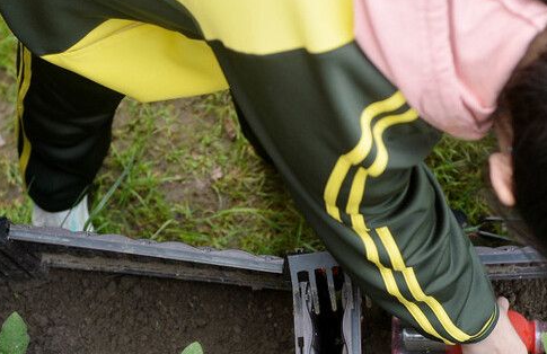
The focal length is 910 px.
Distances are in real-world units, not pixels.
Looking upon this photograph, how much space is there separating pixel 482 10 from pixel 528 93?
3.1 inches

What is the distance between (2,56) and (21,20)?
952mm

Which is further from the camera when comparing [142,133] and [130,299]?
[142,133]

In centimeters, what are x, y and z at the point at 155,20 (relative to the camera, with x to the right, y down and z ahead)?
(-14, -18, 108)

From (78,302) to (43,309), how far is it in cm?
6

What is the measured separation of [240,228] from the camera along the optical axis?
6.28 ft

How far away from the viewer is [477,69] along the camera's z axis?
0.79m

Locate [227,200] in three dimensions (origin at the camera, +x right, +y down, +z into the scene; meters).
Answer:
(-0.10, 0.05, 1.95)

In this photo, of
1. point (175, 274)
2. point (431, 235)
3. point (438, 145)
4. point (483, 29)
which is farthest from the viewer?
point (438, 145)

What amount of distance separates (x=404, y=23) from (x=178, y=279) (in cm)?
84

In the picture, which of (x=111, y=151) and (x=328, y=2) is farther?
(x=111, y=151)

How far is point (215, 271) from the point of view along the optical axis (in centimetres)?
148

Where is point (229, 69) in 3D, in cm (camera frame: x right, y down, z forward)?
(-4, -11, 94)

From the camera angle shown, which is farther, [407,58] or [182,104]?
[182,104]

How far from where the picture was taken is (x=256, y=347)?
1.50 m

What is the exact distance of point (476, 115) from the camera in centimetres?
82

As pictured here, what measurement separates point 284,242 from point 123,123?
451 mm

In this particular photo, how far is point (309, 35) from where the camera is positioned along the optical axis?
2.72ft

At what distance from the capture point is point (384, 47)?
808 millimetres

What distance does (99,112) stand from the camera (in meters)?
1.49

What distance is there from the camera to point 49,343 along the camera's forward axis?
1528mm

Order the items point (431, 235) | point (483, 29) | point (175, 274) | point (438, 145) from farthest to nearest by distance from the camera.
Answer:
point (438, 145) → point (175, 274) → point (431, 235) → point (483, 29)

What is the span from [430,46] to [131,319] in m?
0.91
